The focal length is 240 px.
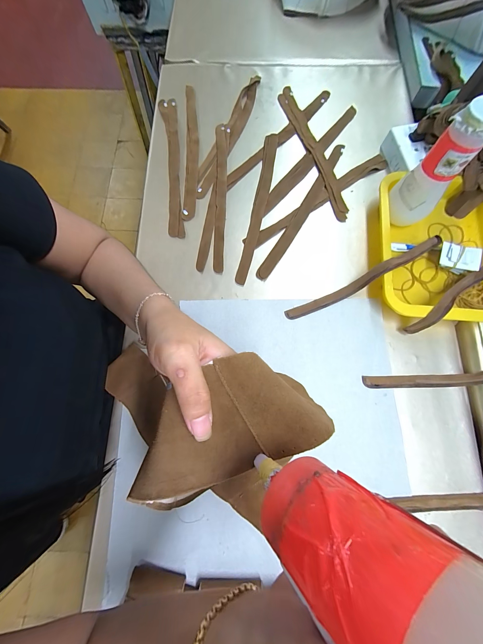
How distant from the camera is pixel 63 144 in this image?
147.6cm

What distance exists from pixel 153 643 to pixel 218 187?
0.542 meters

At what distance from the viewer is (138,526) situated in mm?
318

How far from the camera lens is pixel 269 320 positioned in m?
0.388

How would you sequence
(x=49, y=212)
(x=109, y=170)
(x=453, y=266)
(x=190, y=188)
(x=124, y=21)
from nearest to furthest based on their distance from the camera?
(x=49, y=212) < (x=453, y=266) < (x=190, y=188) < (x=124, y=21) < (x=109, y=170)

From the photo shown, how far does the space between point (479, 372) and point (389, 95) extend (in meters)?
0.559

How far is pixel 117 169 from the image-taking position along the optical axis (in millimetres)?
1311

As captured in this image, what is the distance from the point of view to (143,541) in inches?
12.33

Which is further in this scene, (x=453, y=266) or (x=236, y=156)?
(x=236, y=156)

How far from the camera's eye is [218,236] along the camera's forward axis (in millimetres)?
424

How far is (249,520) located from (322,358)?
0.784 ft

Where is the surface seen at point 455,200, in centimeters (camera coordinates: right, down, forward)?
(37.2, -21.2, 41.7)

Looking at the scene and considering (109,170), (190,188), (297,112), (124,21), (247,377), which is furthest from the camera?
(109,170)

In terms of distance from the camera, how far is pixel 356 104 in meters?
0.491

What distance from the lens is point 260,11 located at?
0.622 m

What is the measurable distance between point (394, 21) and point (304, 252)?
61.8 cm

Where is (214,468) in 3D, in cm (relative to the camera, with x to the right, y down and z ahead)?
(-1.8, 9.6, 15.7)

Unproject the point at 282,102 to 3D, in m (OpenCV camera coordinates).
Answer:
(0.084, -0.452, 0.495)

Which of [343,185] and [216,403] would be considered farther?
[343,185]

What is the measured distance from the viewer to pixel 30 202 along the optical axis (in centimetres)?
21.8

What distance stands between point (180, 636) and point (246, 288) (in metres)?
0.360

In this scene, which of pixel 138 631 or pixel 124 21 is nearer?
pixel 138 631

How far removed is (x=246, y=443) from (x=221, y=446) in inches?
0.66
